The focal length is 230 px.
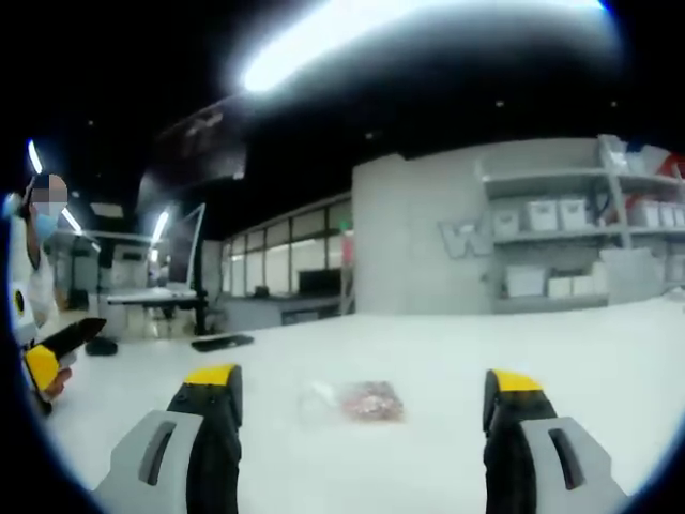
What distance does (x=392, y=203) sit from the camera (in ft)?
9.112

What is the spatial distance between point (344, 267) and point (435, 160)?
1856mm

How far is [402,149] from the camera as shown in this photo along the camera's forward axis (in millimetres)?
2679

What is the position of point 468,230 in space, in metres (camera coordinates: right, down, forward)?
(1.291, -0.422, 2.412)

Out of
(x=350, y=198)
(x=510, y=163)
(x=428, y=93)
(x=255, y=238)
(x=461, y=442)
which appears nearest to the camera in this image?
(x=461, y=442)

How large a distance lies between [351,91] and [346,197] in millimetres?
2262

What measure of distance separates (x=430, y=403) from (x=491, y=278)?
94.47 inches

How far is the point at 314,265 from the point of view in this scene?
418.7cm

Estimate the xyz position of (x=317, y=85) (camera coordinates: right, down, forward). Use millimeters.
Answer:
(-384, -1745, 1646)

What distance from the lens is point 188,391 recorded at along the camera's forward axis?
0.063 meters

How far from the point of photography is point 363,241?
2917mm

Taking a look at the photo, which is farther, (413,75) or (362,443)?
(413,75)

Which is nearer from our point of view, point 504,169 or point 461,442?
point 461,442

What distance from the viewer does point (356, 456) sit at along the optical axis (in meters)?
0.147

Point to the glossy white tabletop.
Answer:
(600,353)

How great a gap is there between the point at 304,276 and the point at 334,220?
3.793 ft

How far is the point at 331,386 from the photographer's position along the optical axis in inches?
12.07

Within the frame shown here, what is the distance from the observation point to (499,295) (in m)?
2.107
